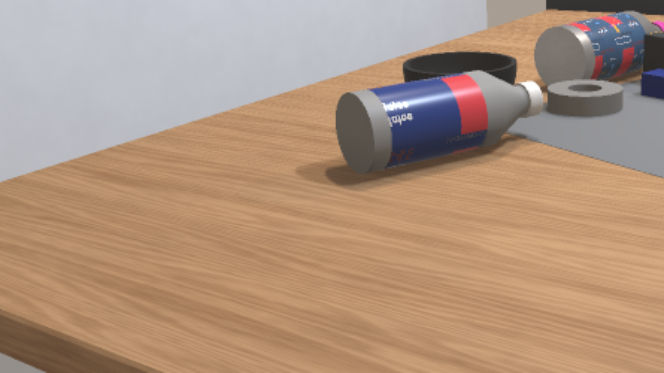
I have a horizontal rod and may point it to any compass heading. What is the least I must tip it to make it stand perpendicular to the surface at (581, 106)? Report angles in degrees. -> 0°
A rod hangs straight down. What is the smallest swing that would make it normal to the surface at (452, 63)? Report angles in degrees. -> 84°
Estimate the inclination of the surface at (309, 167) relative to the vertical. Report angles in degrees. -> 90°
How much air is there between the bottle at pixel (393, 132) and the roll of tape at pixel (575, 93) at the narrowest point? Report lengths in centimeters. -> 7 cm
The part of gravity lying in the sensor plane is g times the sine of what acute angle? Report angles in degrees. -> 71°
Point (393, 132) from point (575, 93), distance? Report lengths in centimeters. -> 24 cm
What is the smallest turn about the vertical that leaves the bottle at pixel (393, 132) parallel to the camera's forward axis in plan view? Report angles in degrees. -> 65°
